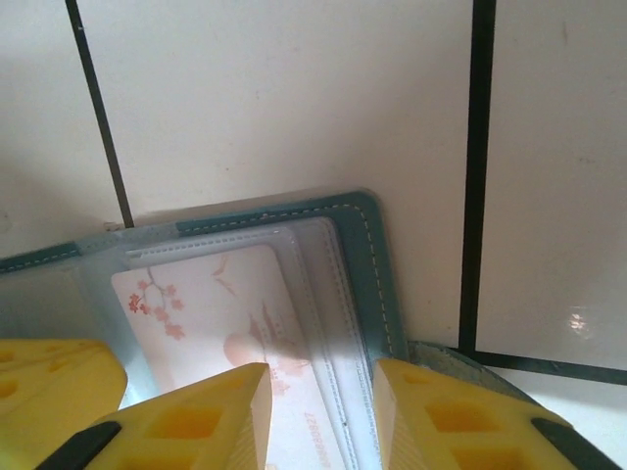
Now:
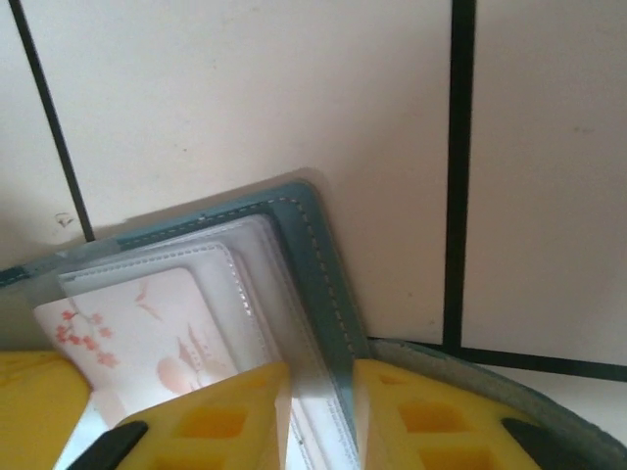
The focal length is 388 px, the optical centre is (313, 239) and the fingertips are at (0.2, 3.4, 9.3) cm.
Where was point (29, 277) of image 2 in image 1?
[82, 254]
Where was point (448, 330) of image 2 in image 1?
[463, 335]
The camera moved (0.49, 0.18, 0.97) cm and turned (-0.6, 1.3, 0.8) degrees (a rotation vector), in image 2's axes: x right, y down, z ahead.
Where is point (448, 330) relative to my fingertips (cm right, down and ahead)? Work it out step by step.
In image 1: (463, 335)
Lens distortion: small
Corrected for the turn = (463, 335) rotated by (0.6, -1.3, -0.8) degrees = (454, 328)
Shift in x = 454 - 448 = 6 px, too small to triangulate
Estimated depth ≈ 8.5 cm
Right of the camera = (x - centre x) · depth / focal length = (448 - 313) · 8.5 / 388 = 3.0 cm
Down from the camera = (y - centre y) · depth / focal length = (330 - 239) · 8.5 / 388 = 2.0 cm
Offset = (right, down, depth) - fingertips = (3.0, 2.0, 8.5) - (0.2, 3.4, 9.3) = (2.8, -1.4, -0.8) cm
Between the fingers? maybe
